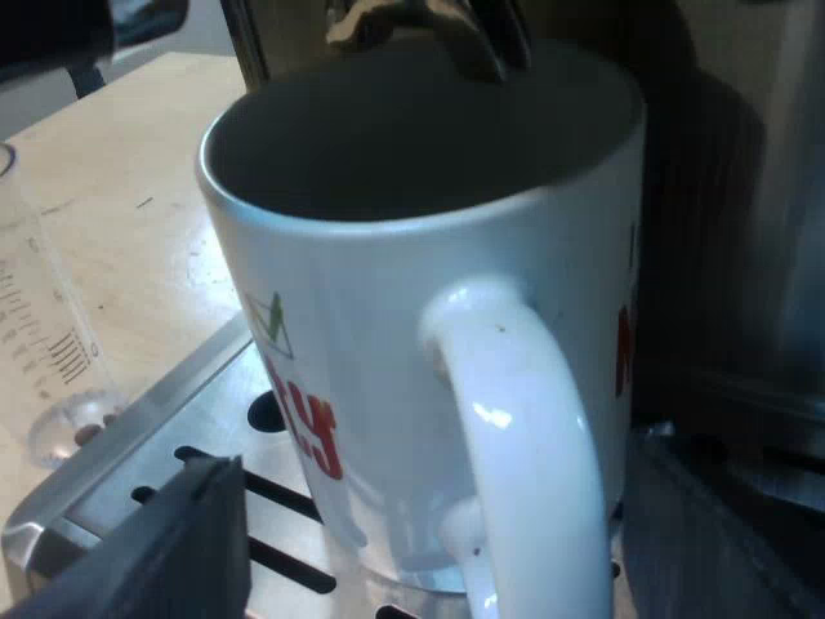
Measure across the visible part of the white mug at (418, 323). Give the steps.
True span ≈ 11.6 cm
Endpoints: (416, 585), (422, 40)
Span in pixels = √((422 - 416)² + (585 - 40)²) = 545 px
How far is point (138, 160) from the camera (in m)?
0.516
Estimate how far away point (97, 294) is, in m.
0.394
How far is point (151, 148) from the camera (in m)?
0.527
